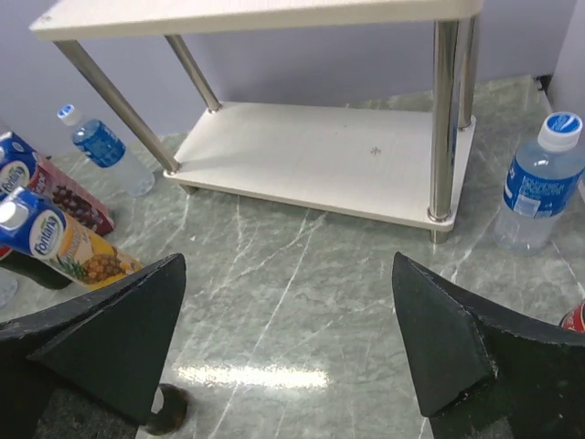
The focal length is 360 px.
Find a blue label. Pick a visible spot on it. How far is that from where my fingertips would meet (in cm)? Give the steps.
Where the fingertips would meet: pixel (286, 262), depth ~ 14.9 cm
Blue label: pixel (104, 148), depth ~ 63.9 cm
Ahead = object depth - fingertip depth = 63.9 - 14.9 = 49.0 cm
Right of the fingertips ~ -34.3 cm
Down from the fingertips ~ -14.2 cm
Straight-line distance = sqrt(ahead**2 + right**2 + down**2) = sqrt(49.0**2 + (-34.3)**2 + (-14.2)**2) = 61.5 cm
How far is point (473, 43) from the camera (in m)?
0.418
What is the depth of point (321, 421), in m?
0.429
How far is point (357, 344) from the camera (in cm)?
46.5
